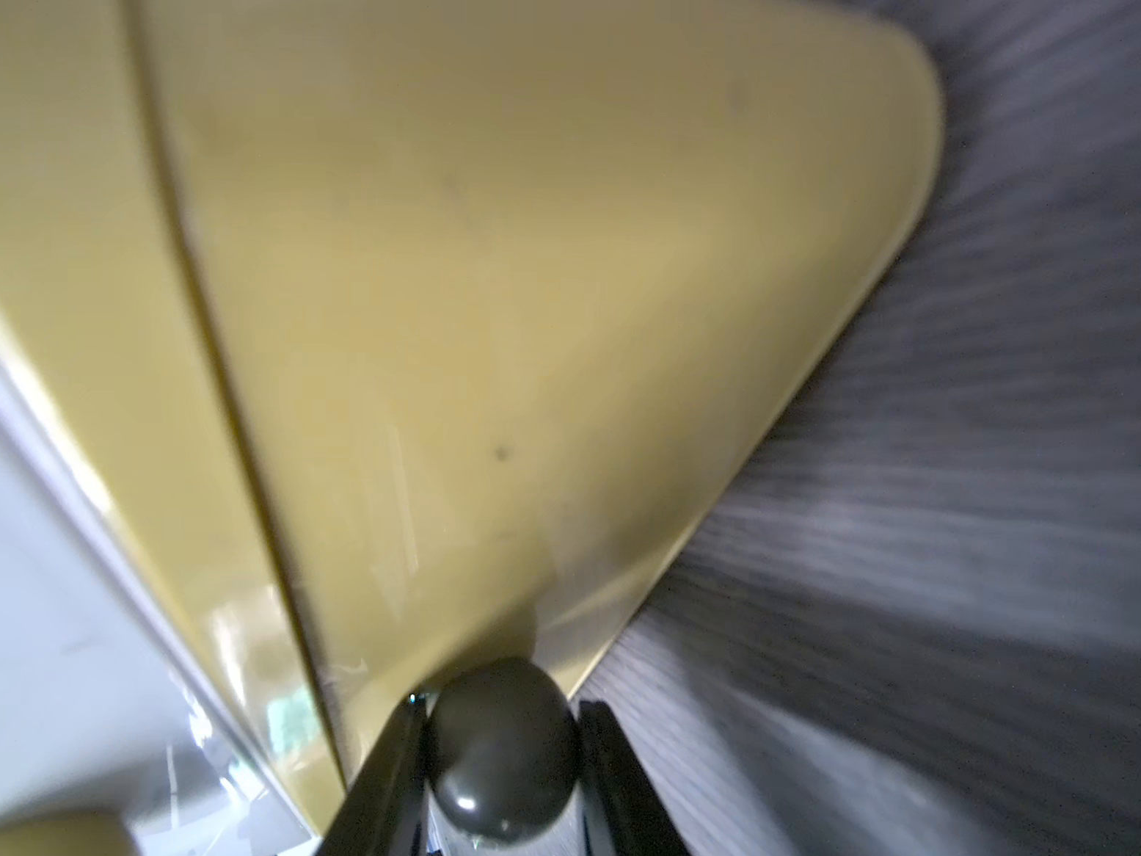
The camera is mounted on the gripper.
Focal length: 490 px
camera-to-dark round knob located at (500, 741) distance: 8 centimetres
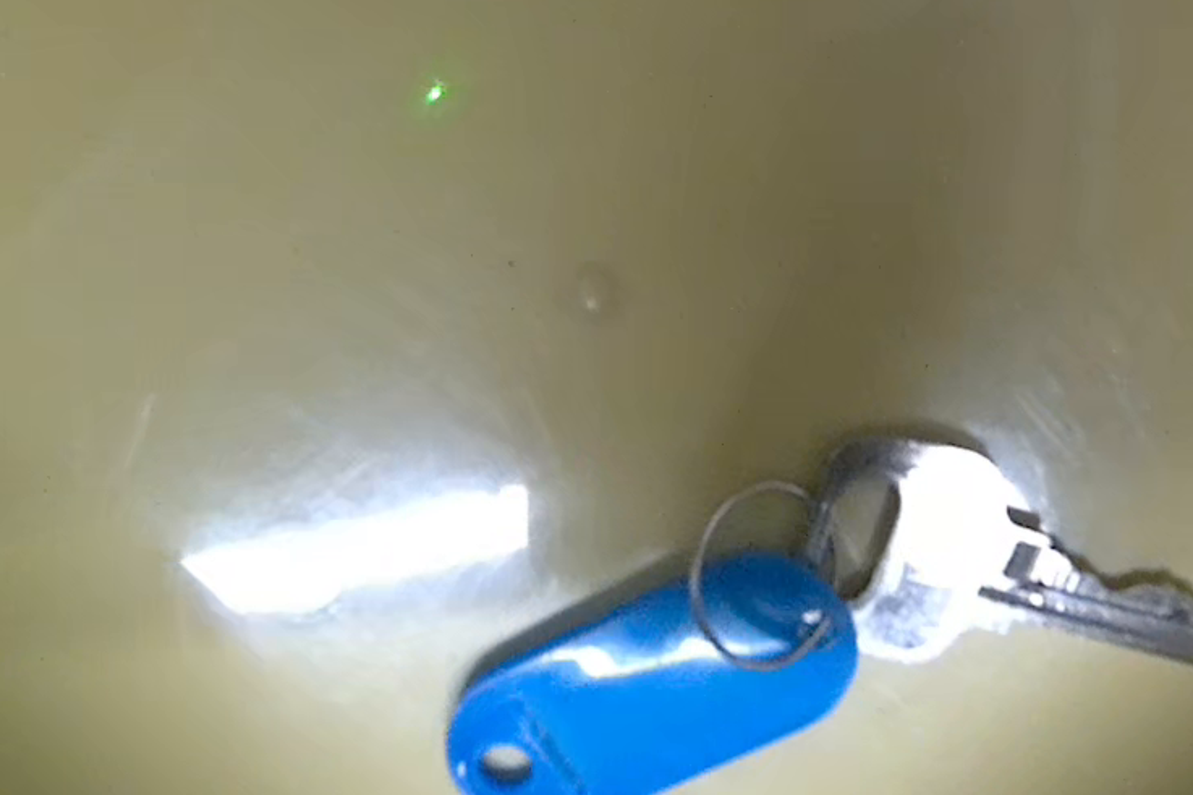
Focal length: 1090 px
camera-to-metal key located at (975, 567) distance: 12 centimetres
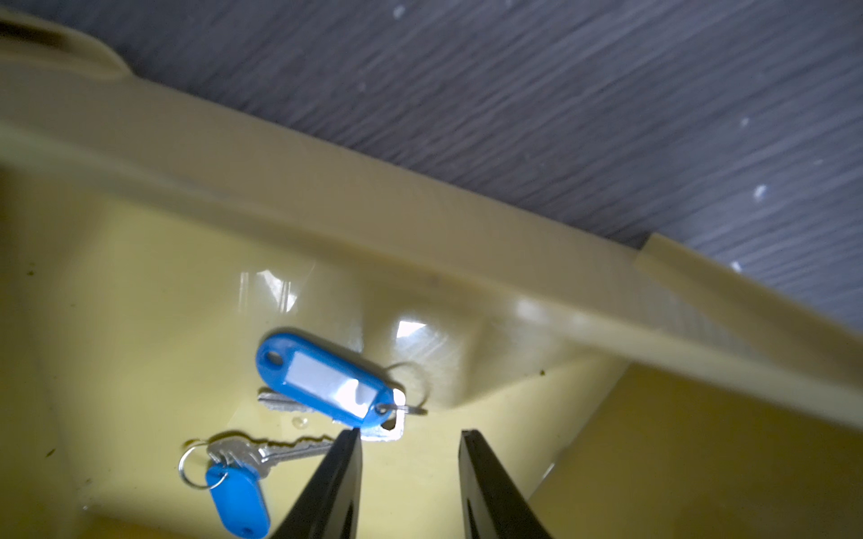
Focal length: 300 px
camera-to-blue-tagged key located at (307, 373) distance: 10 centimetres
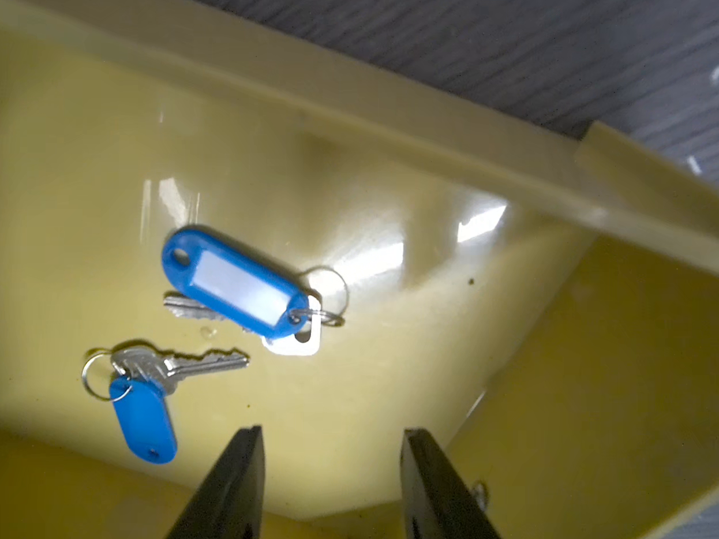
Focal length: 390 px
camera-to-blue-tagged key located at (207, 269) distance: 12 centimetres
